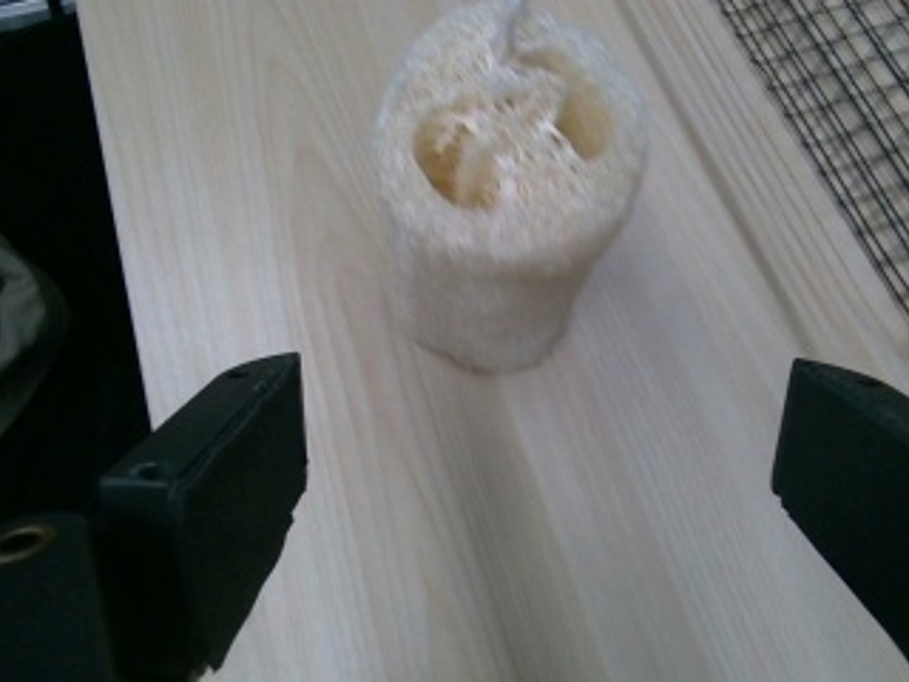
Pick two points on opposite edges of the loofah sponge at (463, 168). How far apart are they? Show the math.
Actual span ≈ 5.9 cm
Edge pixels: (377, 125), (608, 241)
Span in the image = √((608 − 377)² + (241 − 125)²) = 258 px
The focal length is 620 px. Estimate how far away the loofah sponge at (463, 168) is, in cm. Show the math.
Distance from the camera = focal length × actual span / span in the image = 620 × 5.9 / 258 = 14.2 cm
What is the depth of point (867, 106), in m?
0.233
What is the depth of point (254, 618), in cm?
17.5
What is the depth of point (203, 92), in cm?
23.3
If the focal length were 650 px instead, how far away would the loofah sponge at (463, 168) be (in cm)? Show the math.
Distance from the camera = focal length × actual span / span in the image = 650 × 5.9 / 258 = 14.9 cm
